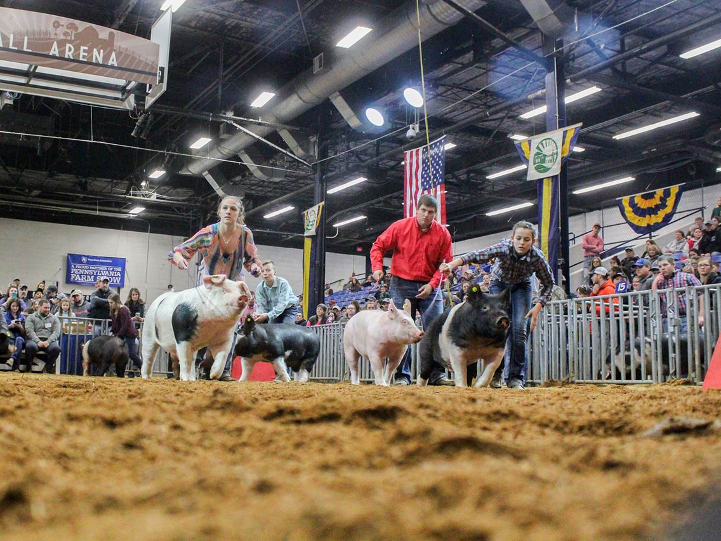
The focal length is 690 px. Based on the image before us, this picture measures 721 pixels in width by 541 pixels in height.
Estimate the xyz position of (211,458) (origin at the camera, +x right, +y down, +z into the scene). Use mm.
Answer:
(-307, 387, 1419)

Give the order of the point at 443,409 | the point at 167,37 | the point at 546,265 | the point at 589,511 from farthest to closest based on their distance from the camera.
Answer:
the point at 167,37 > the point at 546,265 > the point at 443,409 > the point at 589,511

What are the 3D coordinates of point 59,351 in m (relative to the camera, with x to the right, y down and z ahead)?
(-5.46, 1.47, 12.52)

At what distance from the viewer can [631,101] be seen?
17.8 m

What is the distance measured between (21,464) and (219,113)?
57.9 ft

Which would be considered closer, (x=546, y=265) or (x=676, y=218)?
(x=546, y=265)

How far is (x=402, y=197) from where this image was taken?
1116 inches

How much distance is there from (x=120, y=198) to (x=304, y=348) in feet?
61.4

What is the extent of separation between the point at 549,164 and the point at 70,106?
14.4 metres

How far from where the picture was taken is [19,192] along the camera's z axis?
25.7 meters

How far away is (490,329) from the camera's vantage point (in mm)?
5911

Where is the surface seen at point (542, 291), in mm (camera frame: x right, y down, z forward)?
(1804, 210, 6849)

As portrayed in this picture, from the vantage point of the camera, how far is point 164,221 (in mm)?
31731

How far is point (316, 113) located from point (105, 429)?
18606mm

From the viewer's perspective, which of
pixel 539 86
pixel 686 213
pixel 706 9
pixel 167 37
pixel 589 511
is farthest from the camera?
pixel 686 213

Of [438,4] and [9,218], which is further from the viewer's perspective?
[9,218]

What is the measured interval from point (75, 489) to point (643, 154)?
21.8 m

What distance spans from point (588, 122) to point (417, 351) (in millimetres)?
11054

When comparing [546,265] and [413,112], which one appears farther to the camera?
[413,112]

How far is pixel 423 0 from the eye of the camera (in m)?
12.6

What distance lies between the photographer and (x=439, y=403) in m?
2.47

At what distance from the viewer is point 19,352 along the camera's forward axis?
12291 mm

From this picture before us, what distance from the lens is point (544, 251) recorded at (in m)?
11.6
